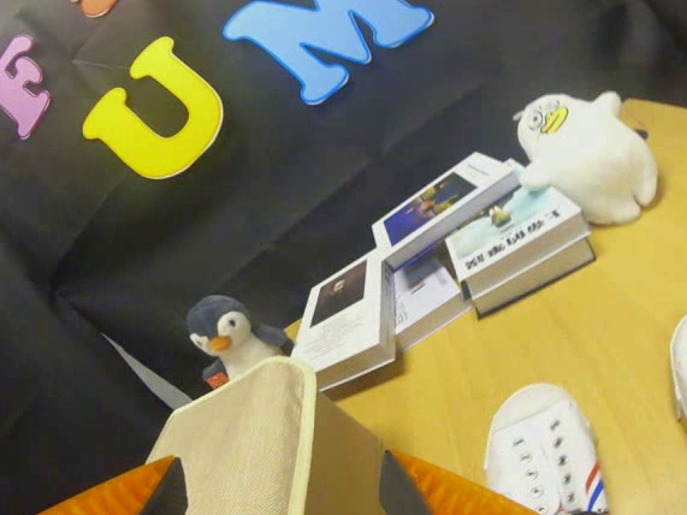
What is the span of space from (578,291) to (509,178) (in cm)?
21.4

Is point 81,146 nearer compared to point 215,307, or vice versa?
point 215,307

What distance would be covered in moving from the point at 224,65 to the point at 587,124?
711mm

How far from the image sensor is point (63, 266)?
37.13 inches

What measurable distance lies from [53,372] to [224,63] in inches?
38.14

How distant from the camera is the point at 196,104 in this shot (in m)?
0.783

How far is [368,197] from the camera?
865 millimetres

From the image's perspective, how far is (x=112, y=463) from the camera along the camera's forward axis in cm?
74.4

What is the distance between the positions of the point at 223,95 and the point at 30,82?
23.81 inches

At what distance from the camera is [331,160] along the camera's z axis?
0.835m

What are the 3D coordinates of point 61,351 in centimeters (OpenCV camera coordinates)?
(-75.1, 27.3, 83.6)

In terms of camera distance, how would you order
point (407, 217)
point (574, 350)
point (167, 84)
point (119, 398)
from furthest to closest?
point (119, 398), point (167, 84), point (407, 217), point (574, 350)

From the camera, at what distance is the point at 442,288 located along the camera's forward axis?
535 millimetres

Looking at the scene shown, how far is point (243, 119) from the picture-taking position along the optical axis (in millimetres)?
799

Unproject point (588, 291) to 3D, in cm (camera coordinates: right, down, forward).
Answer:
(27.6, 3.2, 37.9)

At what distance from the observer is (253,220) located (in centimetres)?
89.7

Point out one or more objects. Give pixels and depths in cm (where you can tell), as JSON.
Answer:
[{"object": "beige fabric storage box", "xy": [270, 496]}, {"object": "penguin toy", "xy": [231, 336], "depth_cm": 57.1}, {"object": "white plush toy", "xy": [588, 154], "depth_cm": 39.1}]

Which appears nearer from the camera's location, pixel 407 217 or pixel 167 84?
pixel 407 217
